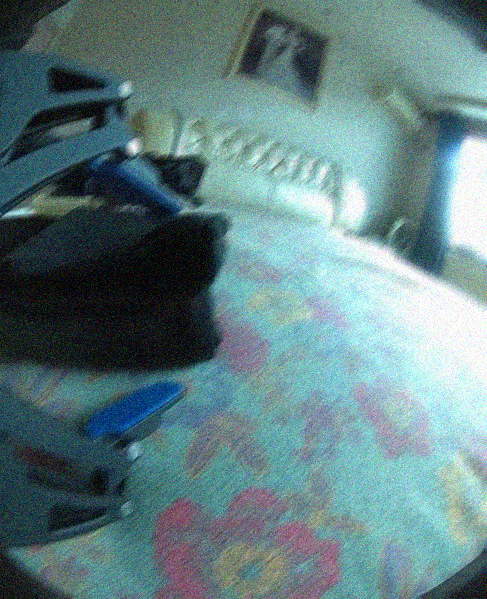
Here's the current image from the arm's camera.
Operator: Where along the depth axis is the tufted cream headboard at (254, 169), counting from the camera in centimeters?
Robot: 137.8 cm
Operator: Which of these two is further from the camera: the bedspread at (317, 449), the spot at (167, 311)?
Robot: The spot at (167, 311)
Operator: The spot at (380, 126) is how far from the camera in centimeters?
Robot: 178.1 cm
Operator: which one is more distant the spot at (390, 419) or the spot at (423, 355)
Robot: The spot at (423, 355)
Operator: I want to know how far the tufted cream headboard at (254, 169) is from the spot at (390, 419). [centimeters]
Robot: 159.0 cm
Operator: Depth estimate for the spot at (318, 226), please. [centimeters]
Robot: 149.2 cm
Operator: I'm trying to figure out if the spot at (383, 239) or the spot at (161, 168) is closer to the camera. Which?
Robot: The spot at (161, 168)
